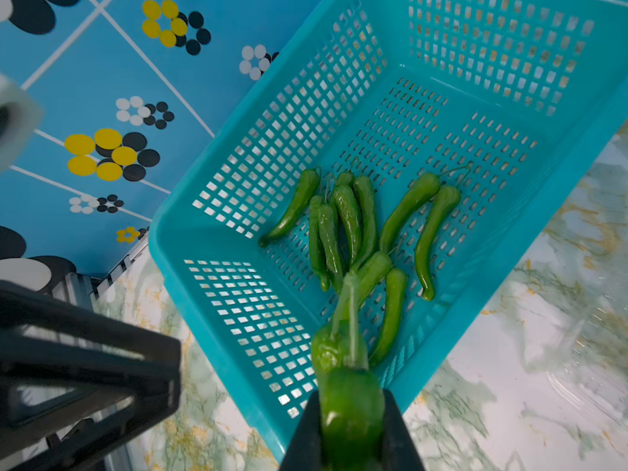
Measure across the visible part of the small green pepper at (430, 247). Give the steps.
Real size ≈ 9.3 cm
Endpoints: (421, 284), (448, 186)
Size in the image = sqrt((448 - 421)^2 + (284 - 186)^2) = 102 px
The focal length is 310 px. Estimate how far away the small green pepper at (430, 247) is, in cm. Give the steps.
Depth = focal length * real size / size in the image = 310 * 9.3 / 102 = 28.3 cm
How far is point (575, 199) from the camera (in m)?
0.271
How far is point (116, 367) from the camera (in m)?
0.103
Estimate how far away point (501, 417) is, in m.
0.240
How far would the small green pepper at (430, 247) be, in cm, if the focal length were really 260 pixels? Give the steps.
Depth = focal length * real size / size in the image = 260 * 9.3 / 102 = 23.7 cm
